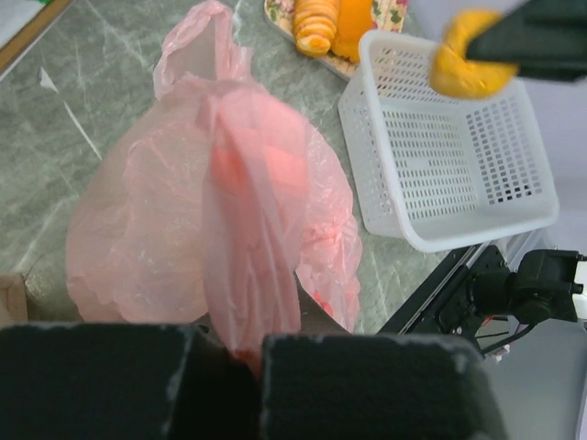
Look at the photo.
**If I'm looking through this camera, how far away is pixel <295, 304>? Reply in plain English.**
Measured from the camera, pixel <295, 304> is 90 millimeters away.

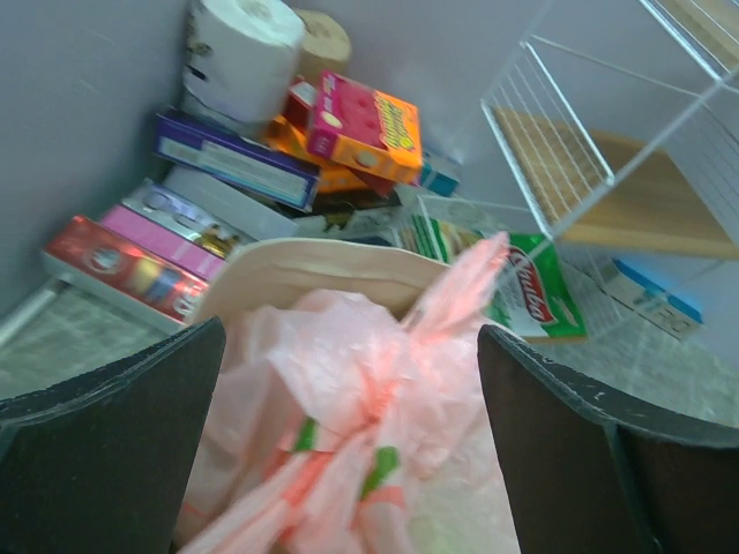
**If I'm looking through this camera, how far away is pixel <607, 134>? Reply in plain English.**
Measured from the camera, pixel <607, 134> is 570 millimeters away.

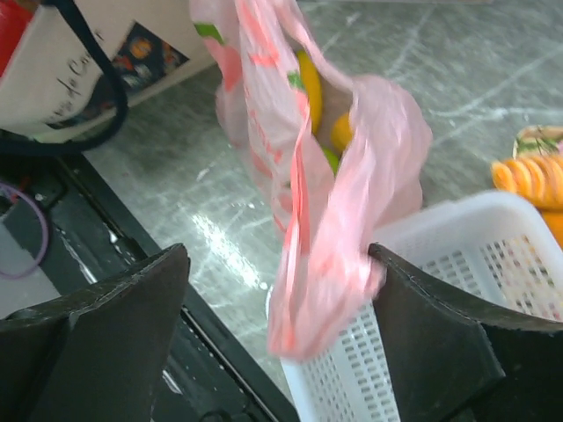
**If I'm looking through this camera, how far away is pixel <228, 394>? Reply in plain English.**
Measured from the camera, pixel <228, 394> is 430 millimeters away.

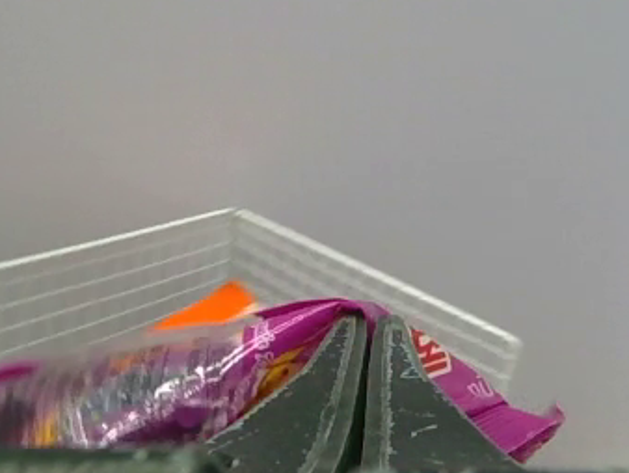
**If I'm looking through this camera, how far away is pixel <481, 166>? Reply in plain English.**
Measured from the camera, pixel <481, 166> is 553 millimeters away.

